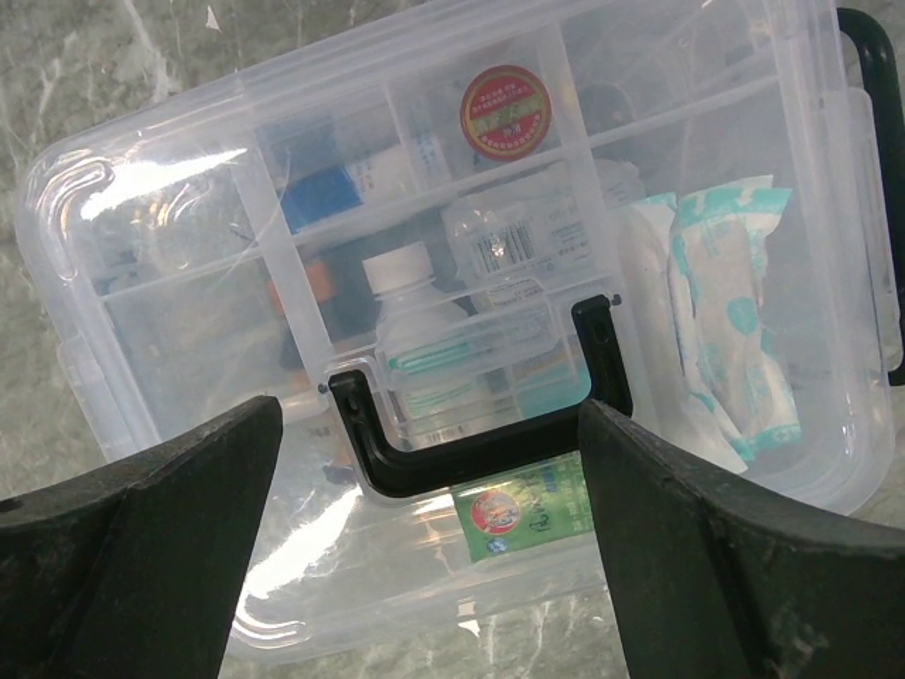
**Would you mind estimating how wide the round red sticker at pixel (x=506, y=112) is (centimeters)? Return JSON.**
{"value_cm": 2.3}

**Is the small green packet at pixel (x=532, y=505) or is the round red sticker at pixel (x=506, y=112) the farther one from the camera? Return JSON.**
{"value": "small green packet"}

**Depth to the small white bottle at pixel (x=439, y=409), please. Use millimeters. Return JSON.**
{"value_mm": 155}

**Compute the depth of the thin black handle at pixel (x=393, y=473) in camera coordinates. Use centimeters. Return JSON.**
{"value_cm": 15.7}

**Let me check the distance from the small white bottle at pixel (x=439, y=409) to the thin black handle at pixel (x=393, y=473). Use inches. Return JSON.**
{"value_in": 0.9}

